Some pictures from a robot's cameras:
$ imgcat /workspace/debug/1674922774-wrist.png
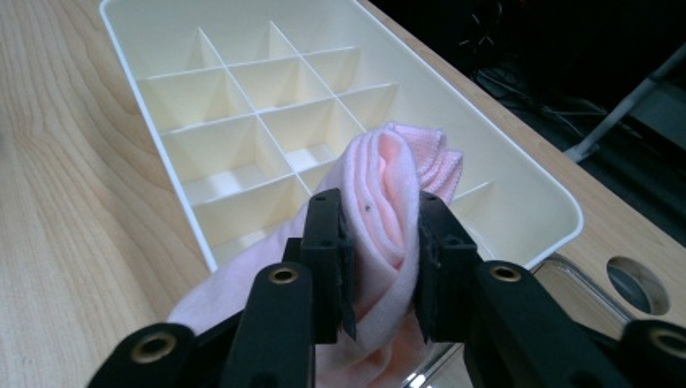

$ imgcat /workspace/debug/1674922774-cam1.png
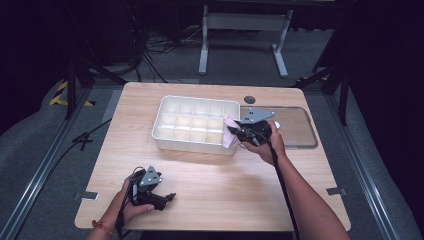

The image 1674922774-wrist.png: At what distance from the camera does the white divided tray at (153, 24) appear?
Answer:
about 0.258 m
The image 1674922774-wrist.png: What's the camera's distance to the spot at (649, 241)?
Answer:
about 0.310 m
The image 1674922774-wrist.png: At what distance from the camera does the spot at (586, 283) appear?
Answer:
about 0.264 m
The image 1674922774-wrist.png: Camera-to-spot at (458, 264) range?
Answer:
about 0.071 m
